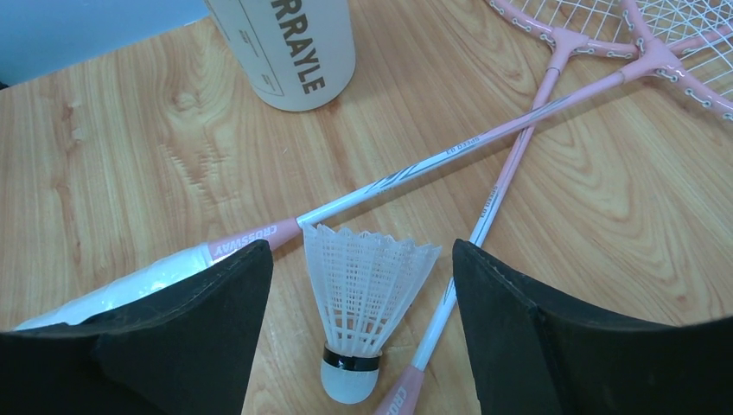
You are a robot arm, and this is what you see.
How far does the shuttlecock @ [367, 268] lie from the point of view of this shot, in cm? Just the number.
17.1
